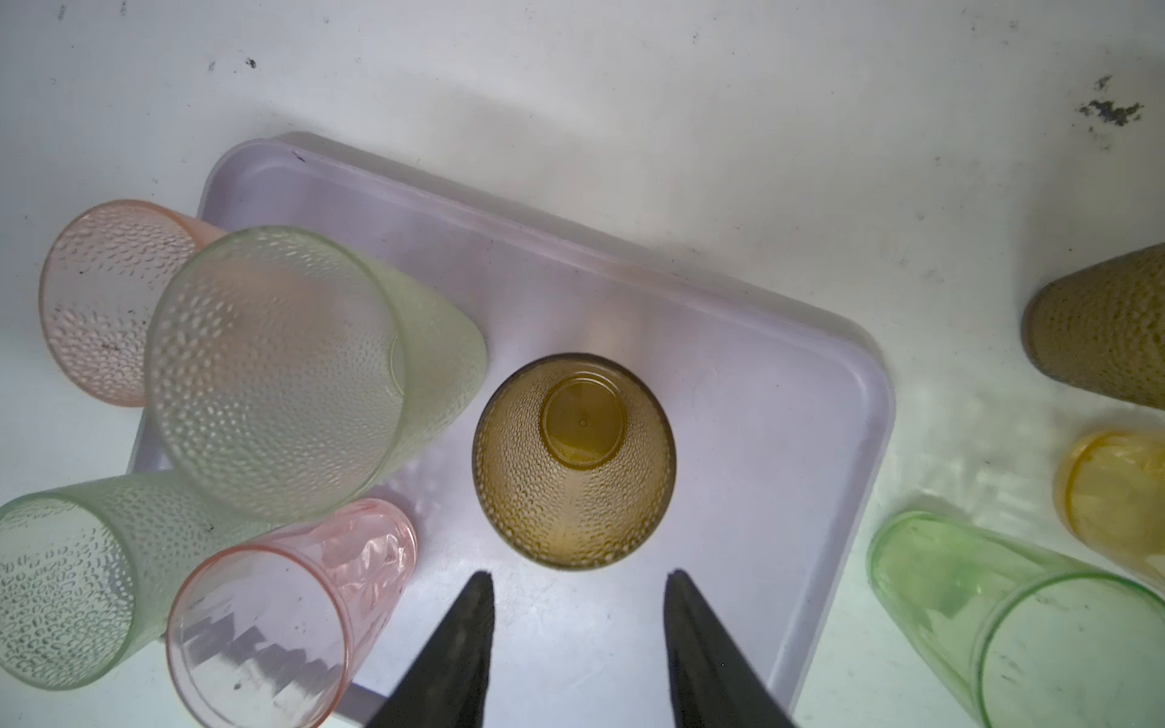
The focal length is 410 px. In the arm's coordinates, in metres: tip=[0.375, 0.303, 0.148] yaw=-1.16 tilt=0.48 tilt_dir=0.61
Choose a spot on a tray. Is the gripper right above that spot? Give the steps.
Tray: at (774, 395)
Spot straight below the gripper: (600, 459)
Error right in the picture ≈ 0.091 m
Error up in the picture ≈ 0.033 m
Picture right, in the arm's axes = (cos(yaw), sin(yaw)) = (cos(-1.16), sin(-1.16)) = (0.399, -0.917)
Picture up, in the arm's axes = (-sin(yaw), cos(yaw)) = (0.917, 0.399)
Move = error right × picture right + error up × picture up = 0.091 × (0.399, -0.917) + 0.033 × (0.917, 0.399) = (0.067, -0.070) m
Target = tip + move = (0.375, 0.303) + (0.067, -0.070) = (0.442, 0.233) m
Length of the move = √(0.067² + (-0.070)²) = 0.097 m
Lined up (within 0.02 m)? 0.097 ≥ 0.02, so no
